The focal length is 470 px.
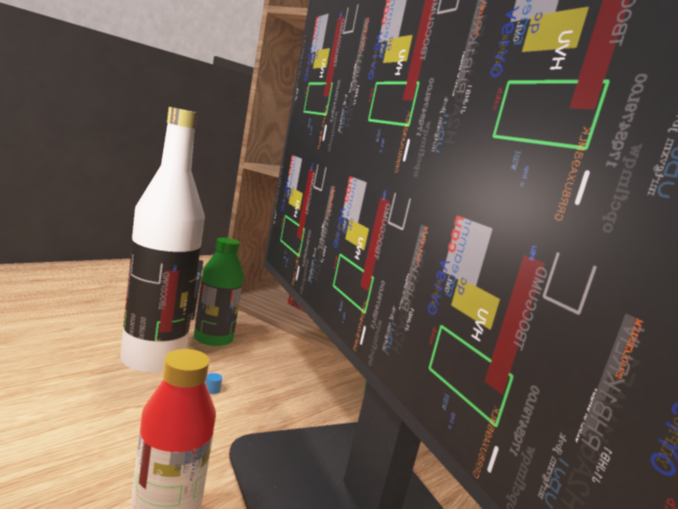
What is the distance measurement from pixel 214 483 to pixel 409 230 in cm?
27.6

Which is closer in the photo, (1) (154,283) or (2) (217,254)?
(1) (154,283)

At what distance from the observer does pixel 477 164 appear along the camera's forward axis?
0.296 metres

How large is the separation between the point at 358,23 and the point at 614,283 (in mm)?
347

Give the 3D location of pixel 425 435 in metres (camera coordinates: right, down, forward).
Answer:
(0.059, 0.123, 0.323)

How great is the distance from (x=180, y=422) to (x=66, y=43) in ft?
2.255

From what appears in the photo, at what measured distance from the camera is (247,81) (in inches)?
38.62

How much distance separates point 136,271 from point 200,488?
27.1cm

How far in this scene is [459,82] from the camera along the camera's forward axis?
31.6 centimetres

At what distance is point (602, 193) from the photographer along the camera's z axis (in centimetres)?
22.2

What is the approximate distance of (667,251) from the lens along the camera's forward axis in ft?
0.641

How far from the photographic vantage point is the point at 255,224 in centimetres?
81.9

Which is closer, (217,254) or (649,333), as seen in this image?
(649,333)

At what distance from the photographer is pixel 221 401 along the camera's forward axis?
0.530 meters

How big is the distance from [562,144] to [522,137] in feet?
0.090

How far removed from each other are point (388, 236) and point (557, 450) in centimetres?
19.5

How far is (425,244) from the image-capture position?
33.6 centimetres

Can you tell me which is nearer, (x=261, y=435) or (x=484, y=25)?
(x=484, y=25)

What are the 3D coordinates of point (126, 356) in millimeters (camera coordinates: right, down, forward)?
(-250, 120, 558)

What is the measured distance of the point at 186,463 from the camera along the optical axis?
32.7 cm

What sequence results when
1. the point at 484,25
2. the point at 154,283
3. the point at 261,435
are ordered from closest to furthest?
the point at 484,25 < the point at 261,435 < the point at 154,283

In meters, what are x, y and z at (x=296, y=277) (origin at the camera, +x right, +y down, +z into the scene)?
(-0.049, 0.026, 0.537)

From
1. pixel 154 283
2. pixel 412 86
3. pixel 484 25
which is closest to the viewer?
pixel 484 25
